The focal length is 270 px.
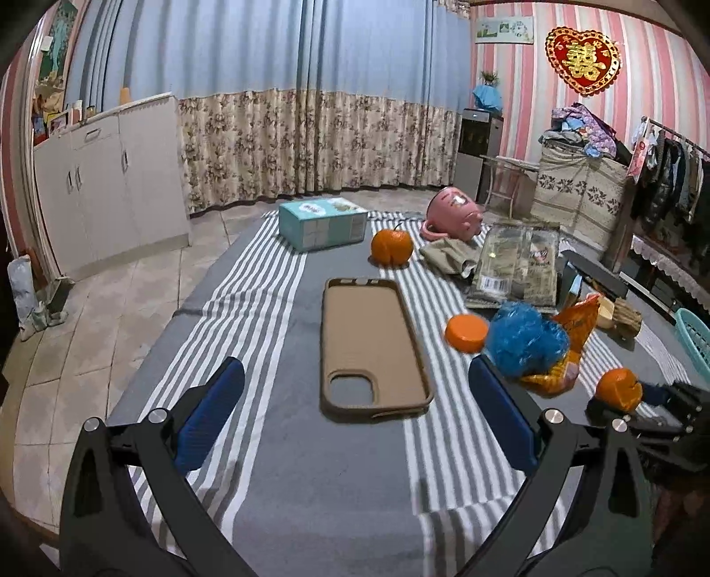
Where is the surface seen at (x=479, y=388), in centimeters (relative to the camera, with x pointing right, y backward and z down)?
(4.8, -9.4, 4.1)

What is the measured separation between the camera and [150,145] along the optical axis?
1.035 metres

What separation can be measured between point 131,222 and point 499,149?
3.368m

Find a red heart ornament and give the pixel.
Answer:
(583,59)

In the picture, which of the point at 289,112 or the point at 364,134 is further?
the point at 364,134

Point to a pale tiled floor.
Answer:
(110, 301)

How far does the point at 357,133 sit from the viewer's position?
2292 millimetres

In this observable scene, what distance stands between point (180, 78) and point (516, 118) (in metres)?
3.155

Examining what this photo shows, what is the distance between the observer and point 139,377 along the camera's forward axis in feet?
0.499

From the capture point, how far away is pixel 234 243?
369 millimetres

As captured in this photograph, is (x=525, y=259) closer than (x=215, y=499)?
No

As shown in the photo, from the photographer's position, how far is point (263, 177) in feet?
6.895

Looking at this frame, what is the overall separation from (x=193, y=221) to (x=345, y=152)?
4.816 ft

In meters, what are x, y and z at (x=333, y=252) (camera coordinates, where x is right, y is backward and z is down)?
(-0.029, -0.360, -0.040)

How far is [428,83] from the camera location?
7.335ft

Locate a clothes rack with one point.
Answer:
(675, 178)

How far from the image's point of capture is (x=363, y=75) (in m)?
1.974

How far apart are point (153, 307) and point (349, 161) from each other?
2090 mm

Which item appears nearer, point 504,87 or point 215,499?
point 215,499

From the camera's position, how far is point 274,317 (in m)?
0.233
